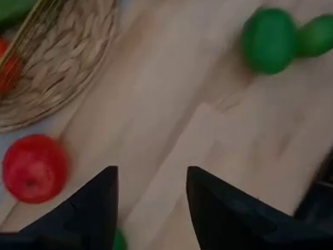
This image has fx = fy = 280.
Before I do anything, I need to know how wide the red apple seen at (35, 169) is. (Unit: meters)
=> ~0.074 m
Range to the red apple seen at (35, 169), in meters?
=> ~0.307 m
